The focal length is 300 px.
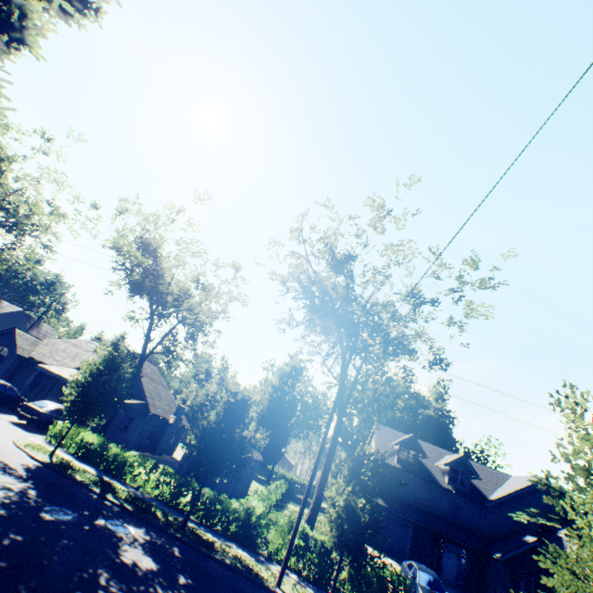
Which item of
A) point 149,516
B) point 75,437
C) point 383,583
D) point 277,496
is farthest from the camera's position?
point 277,496

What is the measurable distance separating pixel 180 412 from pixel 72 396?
17549mm

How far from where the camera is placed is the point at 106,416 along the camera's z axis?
1617 centimetres

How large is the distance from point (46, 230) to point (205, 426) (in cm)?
2897

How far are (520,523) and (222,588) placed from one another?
30.4 metres

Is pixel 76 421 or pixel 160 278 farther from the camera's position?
pixel 160 278

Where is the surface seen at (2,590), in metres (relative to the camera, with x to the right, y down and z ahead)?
(-6.10, 6.10, 6.15)

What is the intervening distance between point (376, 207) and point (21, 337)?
37582mm

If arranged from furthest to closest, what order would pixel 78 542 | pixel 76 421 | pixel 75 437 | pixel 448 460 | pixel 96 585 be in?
pixel 448 460 > pixel 75 437 > pixel 76 421 > pixel 78 542 > pixel 96 585

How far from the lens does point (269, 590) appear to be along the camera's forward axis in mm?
11648

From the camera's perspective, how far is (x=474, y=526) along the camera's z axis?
27.0 meters

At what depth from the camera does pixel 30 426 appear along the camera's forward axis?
19609 millimetres

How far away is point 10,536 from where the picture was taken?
791 centimetres

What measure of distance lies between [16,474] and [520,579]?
113 feet

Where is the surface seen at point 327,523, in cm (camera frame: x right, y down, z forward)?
(314, 2292, 3000)

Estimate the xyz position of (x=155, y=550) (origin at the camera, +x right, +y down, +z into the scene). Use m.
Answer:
(-5.11, 9.19, 10.72)

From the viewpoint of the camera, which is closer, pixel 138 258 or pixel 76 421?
pixel 76 421

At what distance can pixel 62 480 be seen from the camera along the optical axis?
13.3 metres

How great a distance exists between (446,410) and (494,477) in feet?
115

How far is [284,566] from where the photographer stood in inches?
487

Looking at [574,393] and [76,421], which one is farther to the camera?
[76,421]

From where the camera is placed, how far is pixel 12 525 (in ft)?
27.6

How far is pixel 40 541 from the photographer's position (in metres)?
8.28
